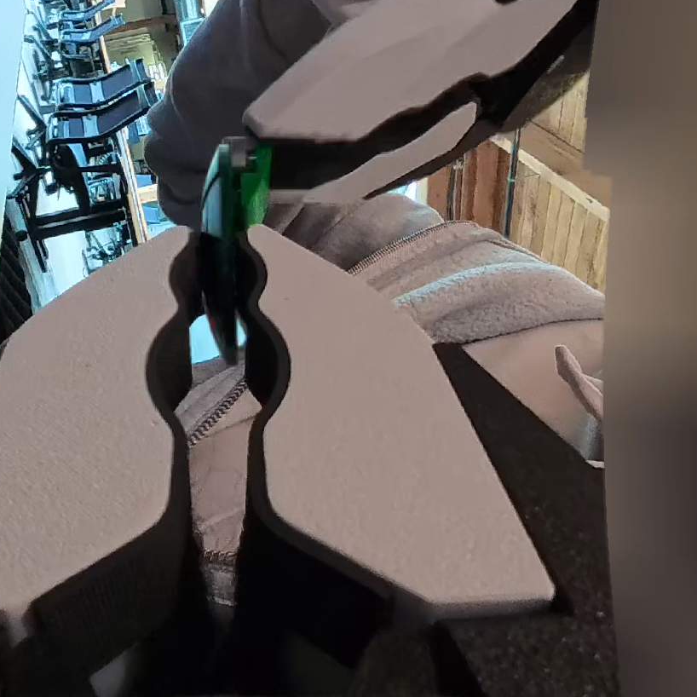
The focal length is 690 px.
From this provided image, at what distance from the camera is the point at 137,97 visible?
12.050 feet

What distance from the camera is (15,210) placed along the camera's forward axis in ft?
11.485

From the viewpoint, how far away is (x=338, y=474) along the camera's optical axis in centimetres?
7.9

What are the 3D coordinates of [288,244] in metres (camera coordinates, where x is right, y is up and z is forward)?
(-0.011, 0.019, 0.118)

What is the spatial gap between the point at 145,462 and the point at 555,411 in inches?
10.03

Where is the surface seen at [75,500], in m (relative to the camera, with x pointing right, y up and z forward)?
(-0.030, -0.016, 0.071)

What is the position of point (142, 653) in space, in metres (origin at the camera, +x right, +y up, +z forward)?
(-0.061, -0.086, 0.199)

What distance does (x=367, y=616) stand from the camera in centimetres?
7.0

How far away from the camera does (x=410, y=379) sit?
93 millimetres

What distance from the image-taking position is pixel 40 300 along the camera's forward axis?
360.6 cm

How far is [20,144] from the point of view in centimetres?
379.4

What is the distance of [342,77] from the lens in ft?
0.447

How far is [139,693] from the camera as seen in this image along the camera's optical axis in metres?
0.195
